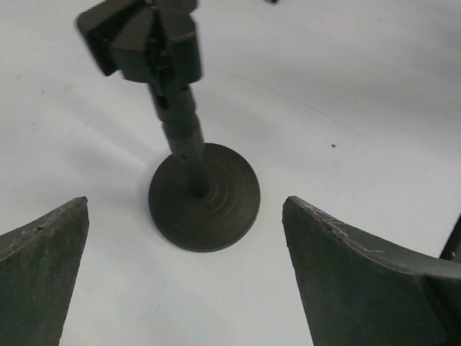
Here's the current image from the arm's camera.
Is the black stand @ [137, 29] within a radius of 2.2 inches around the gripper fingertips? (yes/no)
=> No
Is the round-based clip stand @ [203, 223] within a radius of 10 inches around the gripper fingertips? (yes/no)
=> Yes
